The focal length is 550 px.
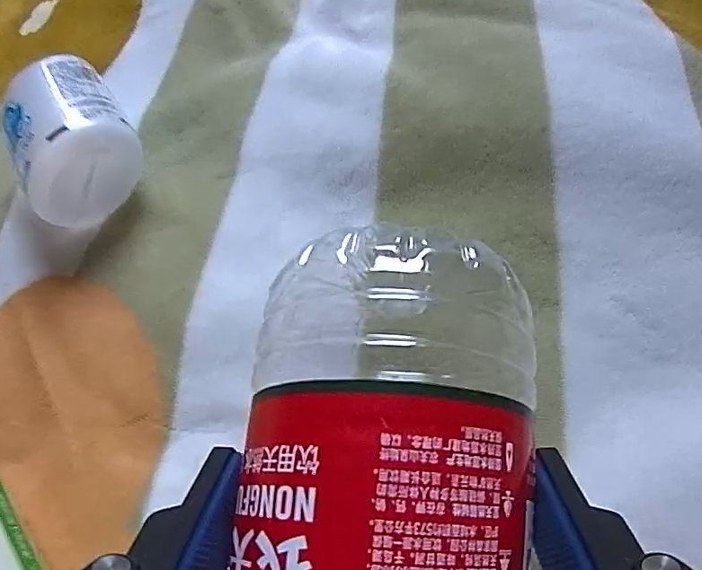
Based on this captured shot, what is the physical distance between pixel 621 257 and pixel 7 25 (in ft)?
1.613

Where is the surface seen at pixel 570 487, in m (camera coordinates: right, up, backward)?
(0.041, -0.038, -0.092)

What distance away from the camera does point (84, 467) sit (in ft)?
0.611

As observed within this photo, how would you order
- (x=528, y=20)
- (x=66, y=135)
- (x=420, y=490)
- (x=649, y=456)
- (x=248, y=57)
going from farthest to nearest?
(x=248, y=57) > (x=528, y=20) > (x=66, y=135) > (x=649, y=456) > (x=420, y=490)

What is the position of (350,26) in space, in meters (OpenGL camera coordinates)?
(-0.002, 0.144, -0.284)

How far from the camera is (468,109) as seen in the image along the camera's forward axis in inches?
9.13

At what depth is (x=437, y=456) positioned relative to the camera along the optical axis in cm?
8.8

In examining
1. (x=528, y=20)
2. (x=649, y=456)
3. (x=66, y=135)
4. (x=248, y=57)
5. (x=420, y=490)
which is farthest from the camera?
(x=248, y=57)

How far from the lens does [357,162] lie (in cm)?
23.5

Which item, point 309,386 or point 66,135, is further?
point 66,135

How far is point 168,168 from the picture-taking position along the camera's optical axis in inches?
10.33

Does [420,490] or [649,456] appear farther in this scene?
[649,456]

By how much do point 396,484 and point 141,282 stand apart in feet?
0.585

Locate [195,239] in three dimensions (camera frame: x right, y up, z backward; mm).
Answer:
(-68, 20, -235)

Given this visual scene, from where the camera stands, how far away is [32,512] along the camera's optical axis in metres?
0.176

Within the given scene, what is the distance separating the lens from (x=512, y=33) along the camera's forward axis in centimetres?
24.5

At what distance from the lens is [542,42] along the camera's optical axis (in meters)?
0.238

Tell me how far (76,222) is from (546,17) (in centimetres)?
25.5

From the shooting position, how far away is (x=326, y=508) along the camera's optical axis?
0.282ft

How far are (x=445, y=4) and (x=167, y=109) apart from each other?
16.0 centimetres

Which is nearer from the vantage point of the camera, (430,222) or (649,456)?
(649,456)

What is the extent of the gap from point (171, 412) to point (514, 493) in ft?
0.464
